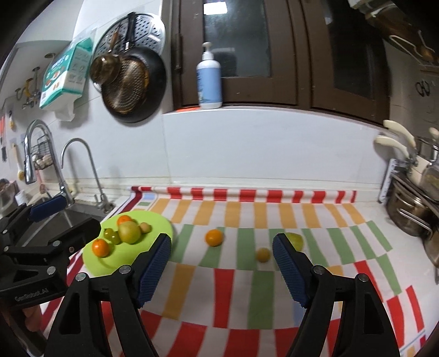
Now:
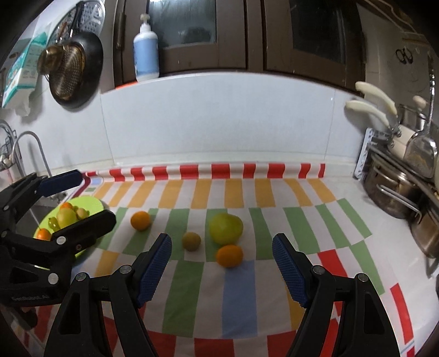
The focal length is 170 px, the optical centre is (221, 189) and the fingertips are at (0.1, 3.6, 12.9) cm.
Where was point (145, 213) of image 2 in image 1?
[218, 231]
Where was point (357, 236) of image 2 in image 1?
[381, 250]
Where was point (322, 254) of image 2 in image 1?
[356, 264]
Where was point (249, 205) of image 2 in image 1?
[301, 226]
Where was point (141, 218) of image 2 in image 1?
[215, 236]
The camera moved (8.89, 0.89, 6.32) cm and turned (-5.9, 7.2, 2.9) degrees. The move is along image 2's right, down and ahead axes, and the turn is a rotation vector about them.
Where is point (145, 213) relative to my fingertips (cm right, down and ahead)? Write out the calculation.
Same point in image 1: (218, 231)
Lens distortion: too large to triangulate
Estimated depth ~ 27.4 cm
Right of the camera ~ -13.4 cm
Down from the camera ~ 4.3 cm
From the fingertips = (right, down, depth) - fingertips = (-13.4, 4.3, 27.4) - (0.1, 3.6, 12.9) = (-13.5, 0.7, 14.5) cm
Between the fingers? no
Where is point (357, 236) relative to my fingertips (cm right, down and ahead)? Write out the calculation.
Same point in image 1: (381, 250)
Lens distortion: too large to triangulate
Estimated depth ~ 22.7 cm
Right of the camera ~ 24.7 cm
Down from the camera ~ 8.7 cm
From the fingertips = (right, down, depth) - fingertips = (24.7, 8.7, 22.7) - (0.1, 3.6, 12.9) = (24.6, 5.1, 9.8) cm
Between the fingers? no
